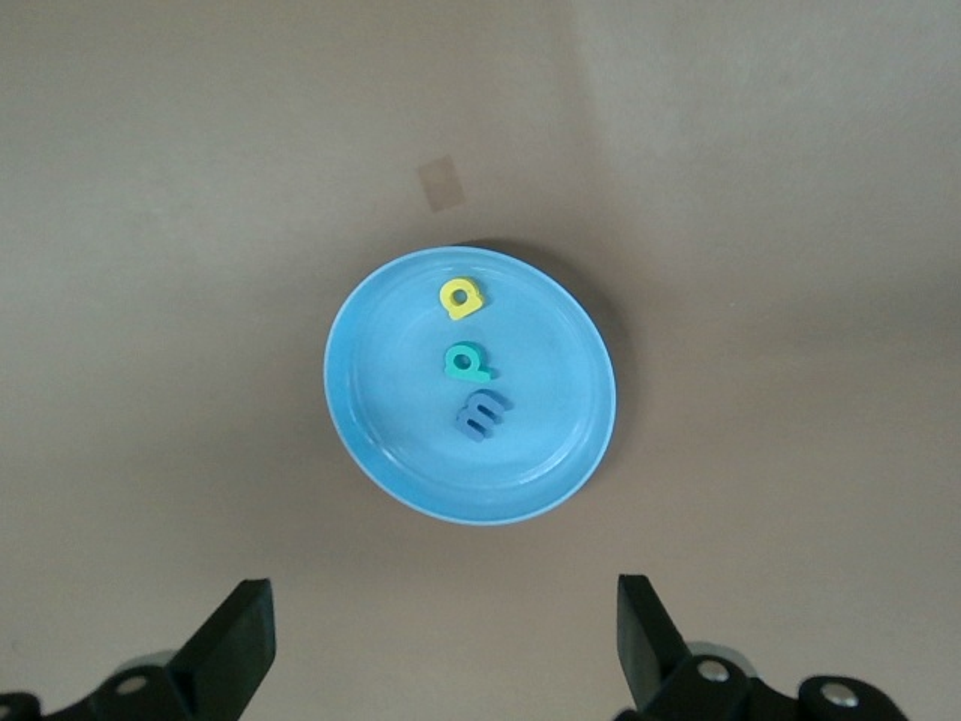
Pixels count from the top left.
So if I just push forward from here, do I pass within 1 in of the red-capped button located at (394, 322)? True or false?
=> I'd need a view that shows the red-capped button, and this one doesn't.
Tell me whether the jaws would still fall short of the blue plate located at (392, 377) once pushed 4.6 in along their axis. True or false?
=> True
